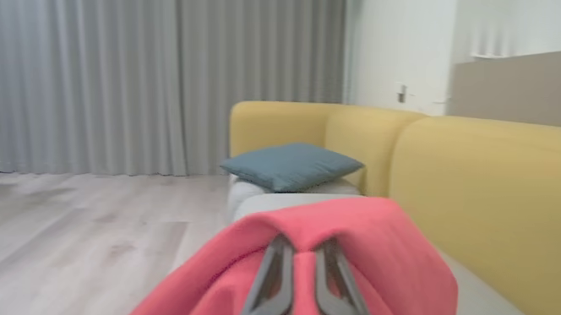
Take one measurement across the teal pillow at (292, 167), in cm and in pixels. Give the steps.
True size ~ 50.1 cm
Endpoints: (238, 177), (351, 158)
Size in pixels = sqrt((351 - 238)**2 + (177 - 158)**2) = 115 px
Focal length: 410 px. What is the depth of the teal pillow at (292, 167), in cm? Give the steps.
Distance from the camera = focal length * true size / size in pixels = 410 * 50.1 / 115 = 178.6 cm
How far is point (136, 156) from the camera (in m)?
3.546
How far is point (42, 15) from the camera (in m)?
3.191
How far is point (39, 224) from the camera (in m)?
2.203
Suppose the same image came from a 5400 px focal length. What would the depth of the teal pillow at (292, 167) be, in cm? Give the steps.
Distance from the camera = focal length * true size / size in pixels = 5400 * 50.1 / 115 = 2352.5 cm
